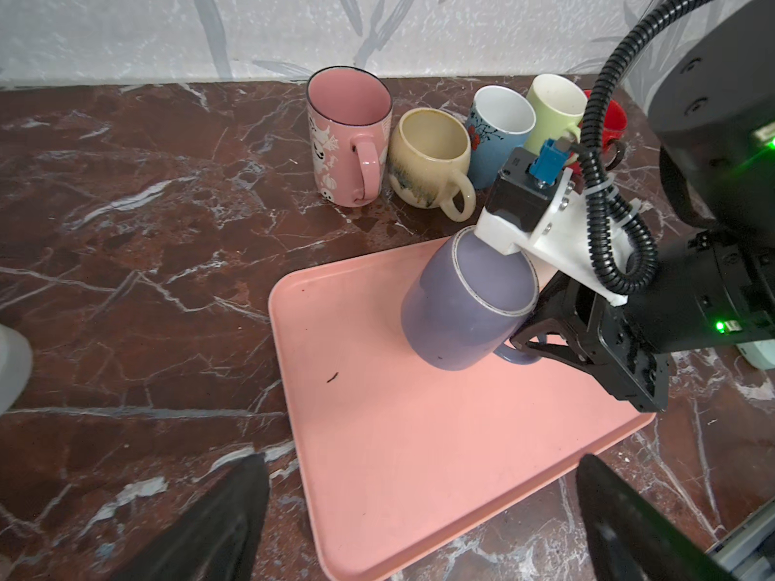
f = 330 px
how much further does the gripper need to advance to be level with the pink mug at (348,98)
Around 35.7 centimeters.

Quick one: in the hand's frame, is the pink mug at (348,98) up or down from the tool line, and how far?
Up by 10.3 centimeters.

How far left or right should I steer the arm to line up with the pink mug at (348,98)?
Left by 8.2 centimeters.

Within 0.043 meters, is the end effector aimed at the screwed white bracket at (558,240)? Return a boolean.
False

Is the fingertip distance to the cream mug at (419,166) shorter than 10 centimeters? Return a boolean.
False

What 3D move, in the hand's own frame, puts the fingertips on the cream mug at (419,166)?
Left by 0.2 centimeters / up by 3.9 centimeters / forward by 32.2 centimeters.

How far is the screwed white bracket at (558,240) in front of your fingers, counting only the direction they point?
Around 11.0 centimeters.

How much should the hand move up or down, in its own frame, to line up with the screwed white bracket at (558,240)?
Up by 2.9 centimeters.

